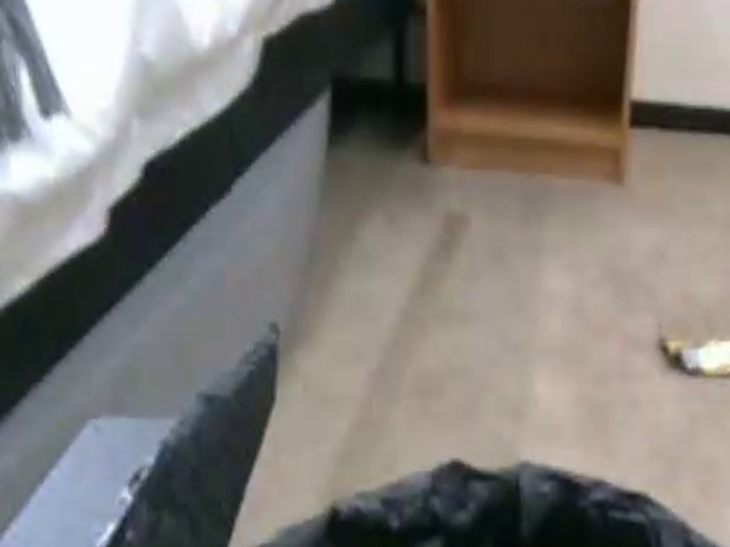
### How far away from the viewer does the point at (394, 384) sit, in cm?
About 102.5 cm.

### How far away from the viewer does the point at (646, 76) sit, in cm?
About 178.1 cm.

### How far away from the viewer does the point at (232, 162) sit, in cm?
About 98.4 cm.

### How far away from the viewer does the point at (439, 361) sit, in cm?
About 106.1 cm.

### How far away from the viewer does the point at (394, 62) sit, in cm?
About 193.1 cm.

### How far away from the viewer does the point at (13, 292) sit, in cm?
About 58.2 cm.

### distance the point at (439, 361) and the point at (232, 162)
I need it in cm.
About 32.2 cm.

